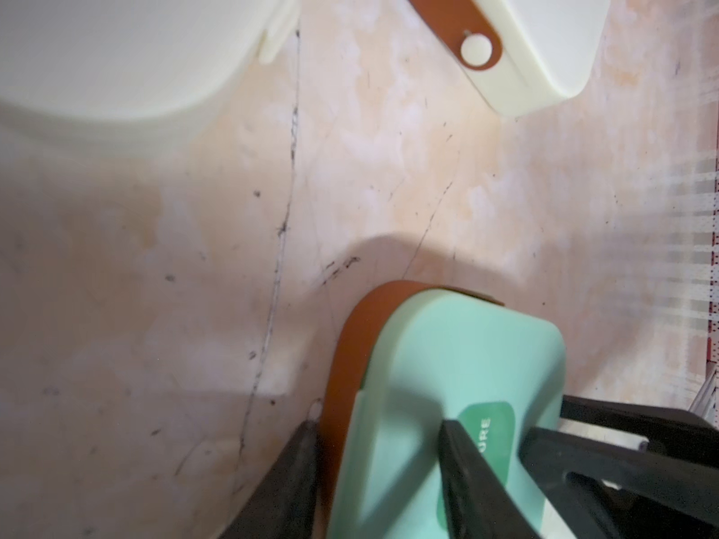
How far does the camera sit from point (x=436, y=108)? 11.6 centimetres.
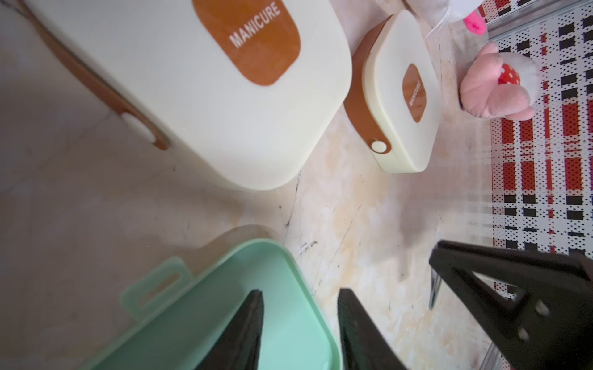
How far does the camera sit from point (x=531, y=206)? 50.6 centimetres.
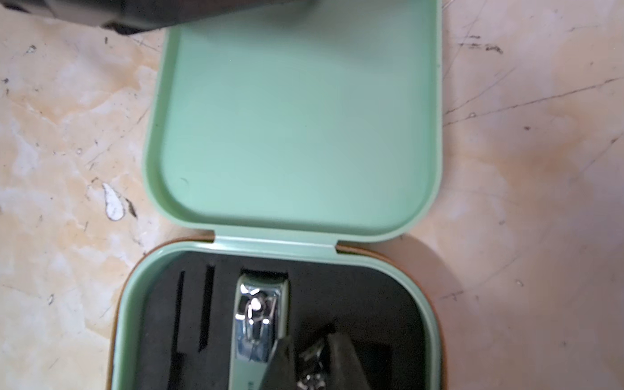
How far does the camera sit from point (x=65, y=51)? 14.0 centimetres.
